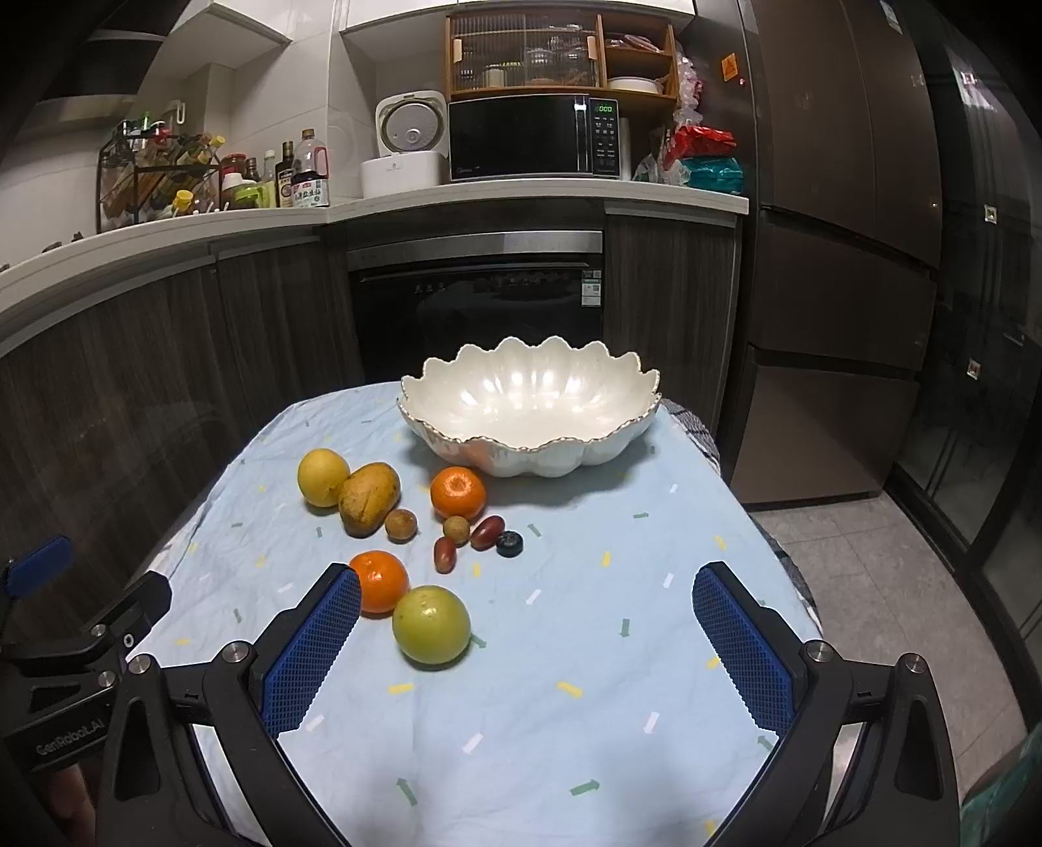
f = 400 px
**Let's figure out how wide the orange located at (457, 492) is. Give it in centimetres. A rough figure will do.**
5 centimetres.

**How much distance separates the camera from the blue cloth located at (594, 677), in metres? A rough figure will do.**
0.20 metres.

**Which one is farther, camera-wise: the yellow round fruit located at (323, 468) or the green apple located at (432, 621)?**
The yellow round fruit.

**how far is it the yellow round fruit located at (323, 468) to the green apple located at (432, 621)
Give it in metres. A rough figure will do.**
0.20 metres.

